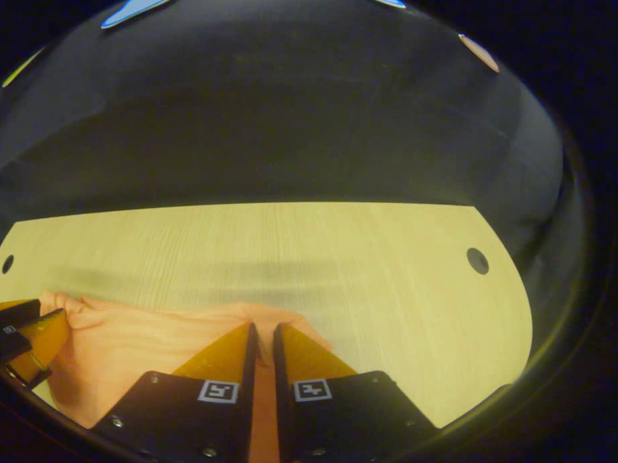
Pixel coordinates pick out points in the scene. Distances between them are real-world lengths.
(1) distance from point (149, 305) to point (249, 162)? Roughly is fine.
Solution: I'd say 26 cm.
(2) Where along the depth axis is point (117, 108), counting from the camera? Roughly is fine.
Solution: Around 15 cm.
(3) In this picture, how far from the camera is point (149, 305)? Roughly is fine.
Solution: Approximately 19 cm.
